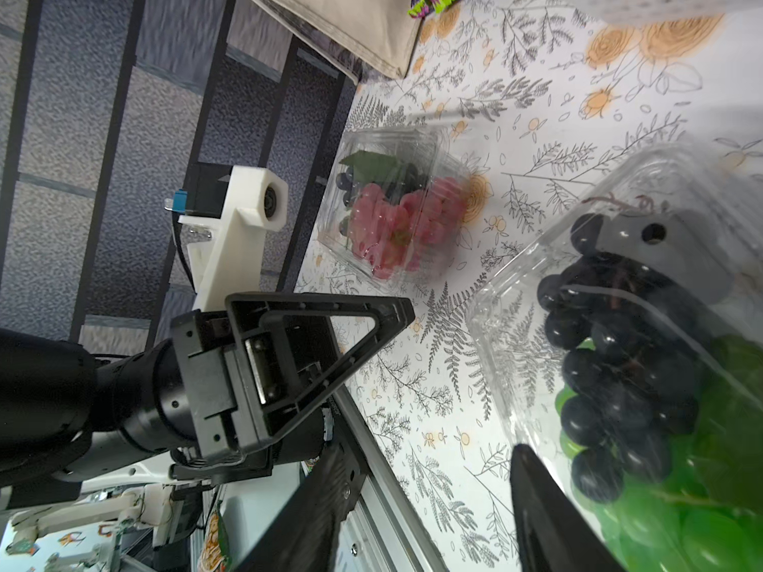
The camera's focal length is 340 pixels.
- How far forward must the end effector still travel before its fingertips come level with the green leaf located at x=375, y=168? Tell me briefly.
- 0.268 m or so.
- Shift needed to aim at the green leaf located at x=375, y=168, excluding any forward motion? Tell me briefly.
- That's 0.047 m left and 0.025 m up.
